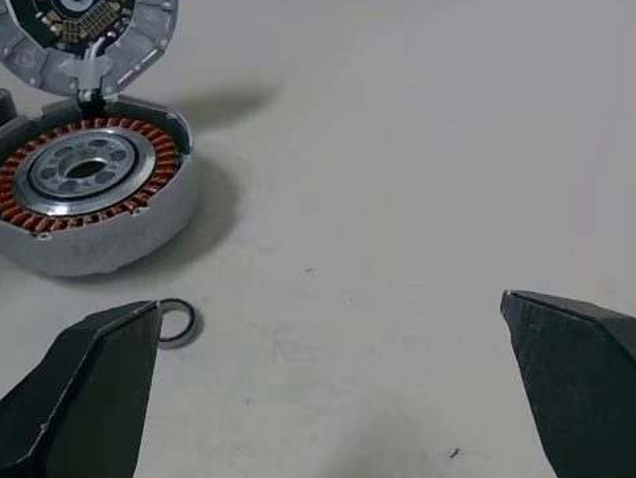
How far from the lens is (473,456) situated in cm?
15.2

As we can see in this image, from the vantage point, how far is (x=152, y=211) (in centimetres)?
19.0

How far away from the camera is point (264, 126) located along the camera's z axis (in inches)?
10.50

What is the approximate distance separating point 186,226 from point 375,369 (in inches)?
3.93

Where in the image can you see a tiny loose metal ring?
[176, 325]

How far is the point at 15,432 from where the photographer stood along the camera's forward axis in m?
0.057

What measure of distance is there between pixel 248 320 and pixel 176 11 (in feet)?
0.495

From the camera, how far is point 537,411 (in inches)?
3.55

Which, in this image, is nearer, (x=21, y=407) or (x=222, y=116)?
(x=21, y=407)

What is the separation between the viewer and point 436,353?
176 millimetres

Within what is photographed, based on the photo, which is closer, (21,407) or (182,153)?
(21,407)

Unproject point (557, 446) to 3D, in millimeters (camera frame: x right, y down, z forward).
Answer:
(38, 33, 84)

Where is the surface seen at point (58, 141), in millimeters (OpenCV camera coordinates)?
(-113, -43, 218)

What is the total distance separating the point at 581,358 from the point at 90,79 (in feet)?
0.741

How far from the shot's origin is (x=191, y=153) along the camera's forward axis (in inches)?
8.26

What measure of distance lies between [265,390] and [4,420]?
113mm

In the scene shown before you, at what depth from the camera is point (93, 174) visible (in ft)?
0.682

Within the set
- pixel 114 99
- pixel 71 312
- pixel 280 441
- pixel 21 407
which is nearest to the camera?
pixel 21 407
